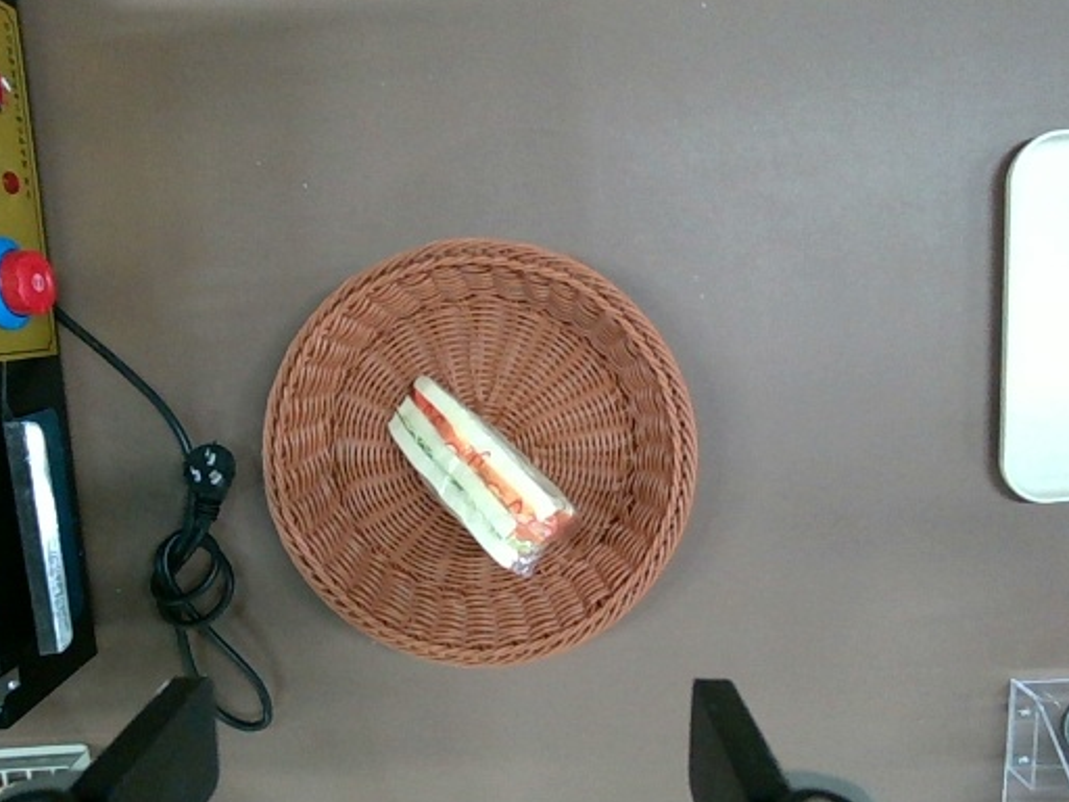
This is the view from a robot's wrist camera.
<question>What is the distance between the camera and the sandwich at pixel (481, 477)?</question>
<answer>50.4 cm</answer>
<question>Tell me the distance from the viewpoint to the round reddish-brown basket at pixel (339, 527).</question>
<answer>58.7 cm</answer>
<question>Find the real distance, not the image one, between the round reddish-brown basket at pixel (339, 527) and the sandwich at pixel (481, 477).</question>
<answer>14.2 cm</answer>
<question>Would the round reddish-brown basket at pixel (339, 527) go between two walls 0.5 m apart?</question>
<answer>Yes</answer>
